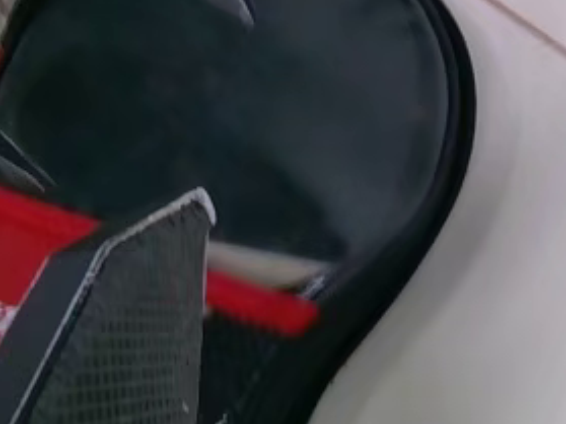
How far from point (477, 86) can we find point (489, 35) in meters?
0.026

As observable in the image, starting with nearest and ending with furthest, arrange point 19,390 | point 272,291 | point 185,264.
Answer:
point 19,390, point 185,264, point 272,291

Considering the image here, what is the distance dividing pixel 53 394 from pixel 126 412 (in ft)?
0.038

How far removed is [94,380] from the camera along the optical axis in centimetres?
7.5

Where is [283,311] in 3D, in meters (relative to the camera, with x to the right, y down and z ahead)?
(0.001, 0.031, 0.260)

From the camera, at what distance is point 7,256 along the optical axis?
0.252 m

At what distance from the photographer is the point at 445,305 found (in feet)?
0.901

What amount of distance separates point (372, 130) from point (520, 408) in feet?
0.354

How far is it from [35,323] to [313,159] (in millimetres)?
213

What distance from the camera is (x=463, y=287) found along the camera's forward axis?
0.278 m

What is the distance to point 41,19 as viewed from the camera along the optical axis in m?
0.300

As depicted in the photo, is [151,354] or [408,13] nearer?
[151,354]

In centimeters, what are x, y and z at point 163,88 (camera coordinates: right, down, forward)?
(-4.2, -4.5, 29.2)

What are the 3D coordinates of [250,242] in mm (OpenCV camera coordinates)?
(-10, 10, 272)

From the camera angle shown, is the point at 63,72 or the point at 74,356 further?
the point at 63,72

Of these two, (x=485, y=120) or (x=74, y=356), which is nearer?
(x=74, y=356)

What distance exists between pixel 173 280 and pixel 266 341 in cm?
16.4

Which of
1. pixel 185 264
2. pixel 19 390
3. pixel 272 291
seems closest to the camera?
pixel 19 390

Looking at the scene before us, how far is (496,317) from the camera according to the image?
0.274 meters

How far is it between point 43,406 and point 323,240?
8.18 inches

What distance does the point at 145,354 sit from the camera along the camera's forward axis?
0.281 feet

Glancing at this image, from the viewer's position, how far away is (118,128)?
28.5 centimetres

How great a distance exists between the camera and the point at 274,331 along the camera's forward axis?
0.259 m
